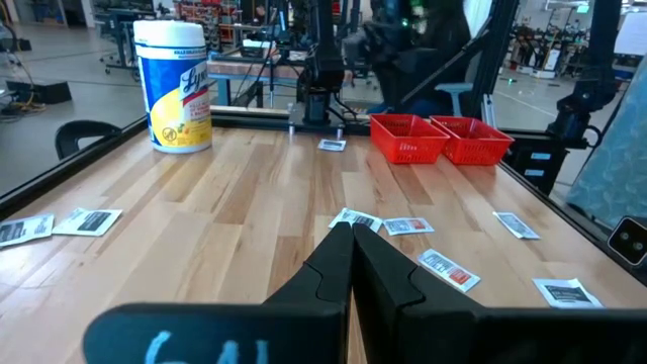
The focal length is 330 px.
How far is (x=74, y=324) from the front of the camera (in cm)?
26.6

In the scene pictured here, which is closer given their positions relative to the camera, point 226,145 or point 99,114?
point 226,145

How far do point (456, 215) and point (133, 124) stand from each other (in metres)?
0.621

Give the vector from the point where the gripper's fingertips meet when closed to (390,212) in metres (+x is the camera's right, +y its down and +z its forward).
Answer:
(0.079, 0.019, 0.344)

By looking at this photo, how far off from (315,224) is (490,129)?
1.474ft

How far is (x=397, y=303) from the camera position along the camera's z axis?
0.061 metres

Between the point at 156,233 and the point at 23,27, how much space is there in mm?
6902

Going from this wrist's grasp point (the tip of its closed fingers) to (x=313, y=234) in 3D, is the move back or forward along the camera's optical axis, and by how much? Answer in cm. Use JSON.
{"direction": "forward", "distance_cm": 28.9}

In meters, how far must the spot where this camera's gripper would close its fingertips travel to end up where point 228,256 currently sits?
0.275

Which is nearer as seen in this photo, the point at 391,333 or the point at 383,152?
the point at 391,333

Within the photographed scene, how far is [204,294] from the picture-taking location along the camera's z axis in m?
0.303

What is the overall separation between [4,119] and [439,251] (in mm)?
3956

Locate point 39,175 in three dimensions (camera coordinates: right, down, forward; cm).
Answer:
(-40.0, -1.4, 45.3)

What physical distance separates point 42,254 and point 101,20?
230.45 inches

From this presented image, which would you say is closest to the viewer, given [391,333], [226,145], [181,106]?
[391,333]

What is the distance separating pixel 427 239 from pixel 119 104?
3.939 meters

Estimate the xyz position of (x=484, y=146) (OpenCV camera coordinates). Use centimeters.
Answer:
(29.4, -7.3, 60.3)

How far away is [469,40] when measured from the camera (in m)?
0.711

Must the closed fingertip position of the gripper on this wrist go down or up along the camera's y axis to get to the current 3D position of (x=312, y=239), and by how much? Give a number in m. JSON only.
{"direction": "down", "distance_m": 0.045}

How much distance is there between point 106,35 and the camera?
16.563ft

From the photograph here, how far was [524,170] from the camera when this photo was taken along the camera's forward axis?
0.794 m

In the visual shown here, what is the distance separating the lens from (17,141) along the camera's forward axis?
8.260 feet

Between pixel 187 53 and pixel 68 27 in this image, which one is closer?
pixel 187 53

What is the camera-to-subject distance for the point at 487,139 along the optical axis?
597mm

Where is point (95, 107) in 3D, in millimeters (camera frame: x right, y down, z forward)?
(-2376, -803, 3337)

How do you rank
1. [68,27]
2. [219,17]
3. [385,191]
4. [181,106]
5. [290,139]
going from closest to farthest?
[385,191] → [181,106] → [290,139] → [219,17] → [68,27]

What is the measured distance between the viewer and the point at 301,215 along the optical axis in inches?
17.11
